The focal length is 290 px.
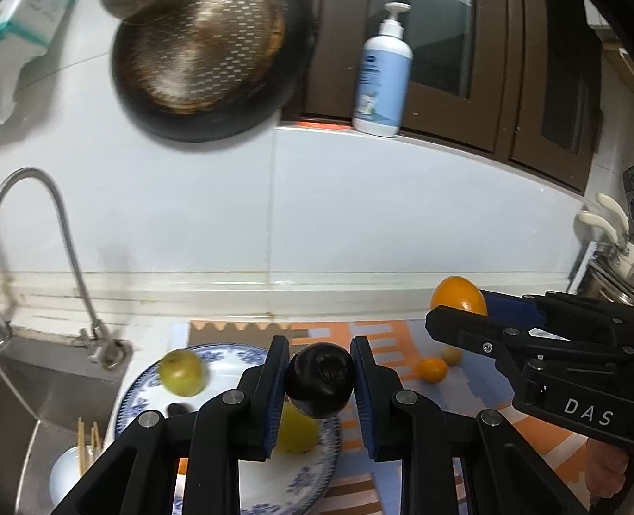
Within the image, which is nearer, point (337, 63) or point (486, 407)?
point (486, 407)

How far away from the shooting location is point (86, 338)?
0.23 m

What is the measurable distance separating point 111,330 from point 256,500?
0.987 feet

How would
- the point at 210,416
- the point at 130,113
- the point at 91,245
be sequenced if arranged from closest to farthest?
the point at 210,416 < the point at 130,113 < the point at 91,245

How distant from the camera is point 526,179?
366 millimetres

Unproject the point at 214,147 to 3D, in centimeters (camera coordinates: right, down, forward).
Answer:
(-11.5, -12.4, 28.7)

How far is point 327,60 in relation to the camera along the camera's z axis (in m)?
0.32

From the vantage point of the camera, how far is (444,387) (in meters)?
0.29

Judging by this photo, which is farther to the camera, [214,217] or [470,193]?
[470,193]

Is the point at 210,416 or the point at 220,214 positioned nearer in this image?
the point at 210,416

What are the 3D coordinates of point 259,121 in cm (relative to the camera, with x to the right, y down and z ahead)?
(-6.1, -14.5, 27.3)

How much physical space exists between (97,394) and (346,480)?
0.980 ft

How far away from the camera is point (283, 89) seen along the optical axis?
25.3 cm

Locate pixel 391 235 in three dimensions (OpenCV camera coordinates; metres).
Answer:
(0.101, -0.030, 0.379)

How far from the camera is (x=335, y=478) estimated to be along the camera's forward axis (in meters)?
0.19

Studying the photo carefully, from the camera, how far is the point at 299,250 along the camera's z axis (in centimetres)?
36.8

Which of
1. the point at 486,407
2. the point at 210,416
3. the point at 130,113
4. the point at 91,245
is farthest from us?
the point at 91,245

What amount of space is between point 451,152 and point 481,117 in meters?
0.13

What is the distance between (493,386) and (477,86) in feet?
1.50

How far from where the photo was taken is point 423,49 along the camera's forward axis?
32.7 cm

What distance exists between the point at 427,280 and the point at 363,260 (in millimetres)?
118

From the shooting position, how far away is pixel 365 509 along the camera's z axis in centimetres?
16.6

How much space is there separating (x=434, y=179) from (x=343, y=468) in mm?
353
